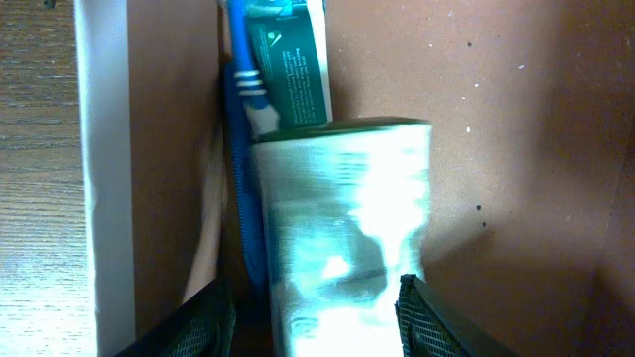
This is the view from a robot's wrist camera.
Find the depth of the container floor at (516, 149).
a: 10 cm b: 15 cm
b: 15 cm
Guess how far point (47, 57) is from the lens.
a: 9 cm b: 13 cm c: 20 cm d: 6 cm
b: 13 cm
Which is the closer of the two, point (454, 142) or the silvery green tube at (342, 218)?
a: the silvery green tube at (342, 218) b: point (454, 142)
a: the silvery green tube at (342, 218)
